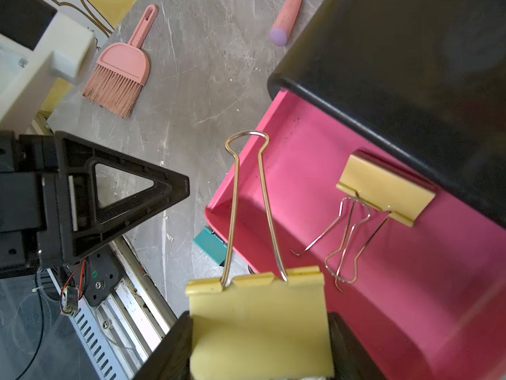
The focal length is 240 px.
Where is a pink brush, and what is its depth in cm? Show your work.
Pixel: (117, 79)
Endpoints: (103, 107), (154, 5)
Size in pixels = √((154 − 103)² + (107 − 5)²) = 114 px
Physical size ≈ 20.0 cm
Distance = focal length × physical size ÷ size in pixels = 240 × 20.0 ÷ 114 = 42.1 cm
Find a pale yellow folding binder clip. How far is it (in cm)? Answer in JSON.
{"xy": [260, 318], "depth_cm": 8.1}
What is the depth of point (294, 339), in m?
0.080
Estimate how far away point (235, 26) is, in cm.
37.9
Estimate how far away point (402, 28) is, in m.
0.119
